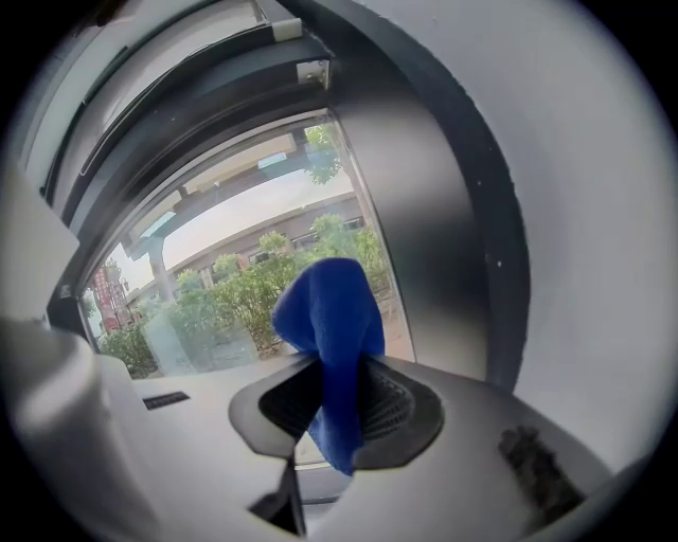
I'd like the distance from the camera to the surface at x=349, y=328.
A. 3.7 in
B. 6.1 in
A
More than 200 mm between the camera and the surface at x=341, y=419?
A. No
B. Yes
A
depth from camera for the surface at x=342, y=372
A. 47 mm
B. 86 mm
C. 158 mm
B
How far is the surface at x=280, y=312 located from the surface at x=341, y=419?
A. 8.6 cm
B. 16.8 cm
A
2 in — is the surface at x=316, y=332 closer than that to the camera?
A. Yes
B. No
B
